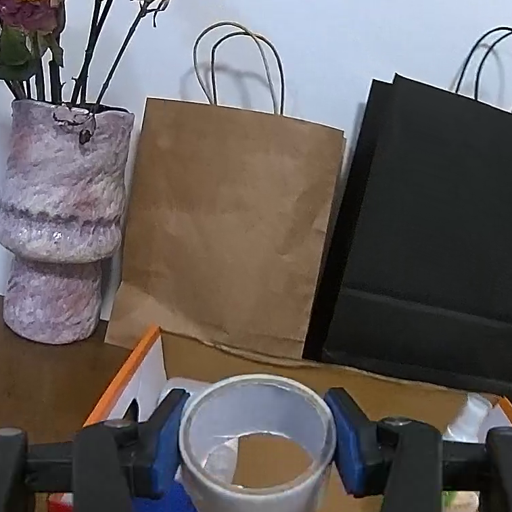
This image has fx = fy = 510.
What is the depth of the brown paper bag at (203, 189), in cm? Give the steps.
Physical span: about 20.4 cm
Opposite edges: (133, 175), (329, 215)
Span in pixels = sqrt((329 - 133)^2 + (215 - 175)^2) = 200 px
Depth = focal length * physical span / span in pixels = 510 * 20.4 / 200 = 52.0 cm
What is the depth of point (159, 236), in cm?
50.6
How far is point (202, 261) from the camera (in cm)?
50.0
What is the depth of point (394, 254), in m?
0.448
